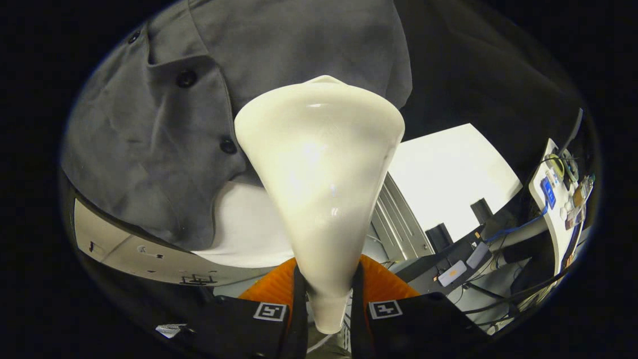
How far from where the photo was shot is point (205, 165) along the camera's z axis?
0.522ft

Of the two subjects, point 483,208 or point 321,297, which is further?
point 483,208

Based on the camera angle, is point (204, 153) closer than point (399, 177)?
Yes

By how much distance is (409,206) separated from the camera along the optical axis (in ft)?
1.641

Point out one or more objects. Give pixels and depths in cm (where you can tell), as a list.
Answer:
- grey box [478,254]
- blue cable [513,229]
- narrow white bench [553,229]
- white box [453,273]: 51.4 cm

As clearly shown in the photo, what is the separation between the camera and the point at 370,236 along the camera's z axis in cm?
113.7

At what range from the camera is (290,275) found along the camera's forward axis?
108 millimetres

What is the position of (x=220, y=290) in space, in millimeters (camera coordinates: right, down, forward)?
(-642, 805, 806)

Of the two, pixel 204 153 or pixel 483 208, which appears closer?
pixel 204 153

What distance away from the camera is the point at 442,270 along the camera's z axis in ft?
1.782

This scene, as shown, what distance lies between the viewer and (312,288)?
10.6 cm

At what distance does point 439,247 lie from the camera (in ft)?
1.277

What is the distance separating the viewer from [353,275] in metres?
0.109

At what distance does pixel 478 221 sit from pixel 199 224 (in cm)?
68.9

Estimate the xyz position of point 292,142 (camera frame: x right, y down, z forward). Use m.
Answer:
(-0.017, -0.027, 0.113)

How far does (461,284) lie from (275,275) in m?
0.870

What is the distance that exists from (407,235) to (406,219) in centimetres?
9.3
